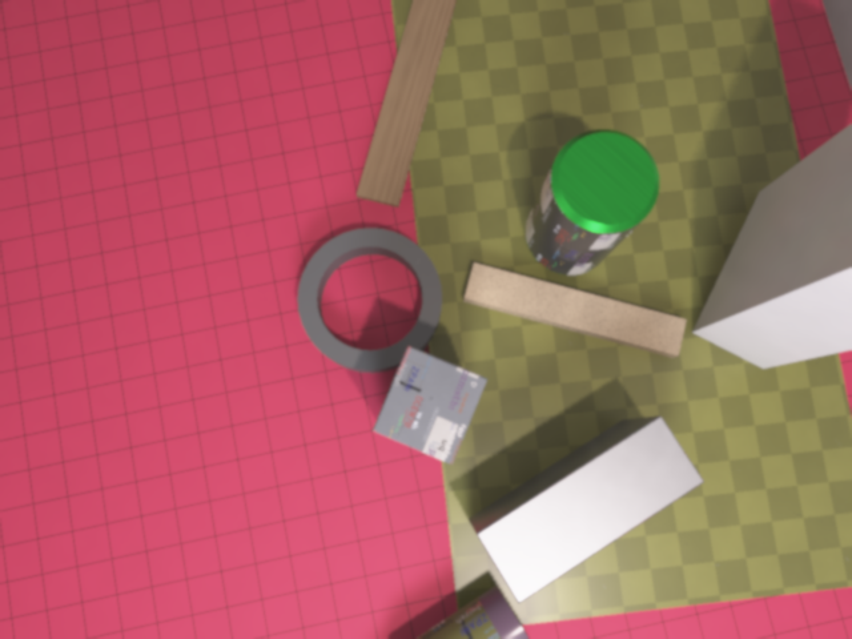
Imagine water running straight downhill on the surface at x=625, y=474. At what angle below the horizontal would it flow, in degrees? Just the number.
0
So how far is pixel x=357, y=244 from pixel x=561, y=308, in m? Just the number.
0.156
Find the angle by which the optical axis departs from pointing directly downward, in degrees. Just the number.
9
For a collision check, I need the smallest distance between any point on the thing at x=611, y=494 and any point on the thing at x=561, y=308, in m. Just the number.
0.054
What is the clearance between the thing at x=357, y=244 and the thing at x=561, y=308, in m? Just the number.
0.017
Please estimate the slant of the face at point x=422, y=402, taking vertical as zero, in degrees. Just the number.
90
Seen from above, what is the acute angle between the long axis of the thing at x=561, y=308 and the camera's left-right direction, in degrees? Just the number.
15
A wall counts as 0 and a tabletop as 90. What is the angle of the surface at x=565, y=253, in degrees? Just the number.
0
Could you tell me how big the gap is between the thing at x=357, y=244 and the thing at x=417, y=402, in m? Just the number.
0.005
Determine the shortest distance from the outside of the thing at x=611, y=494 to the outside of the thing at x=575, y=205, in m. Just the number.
0.112
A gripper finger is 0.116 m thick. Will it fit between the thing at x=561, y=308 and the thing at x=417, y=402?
No.
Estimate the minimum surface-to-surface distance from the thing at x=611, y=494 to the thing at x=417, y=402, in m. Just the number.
0.044
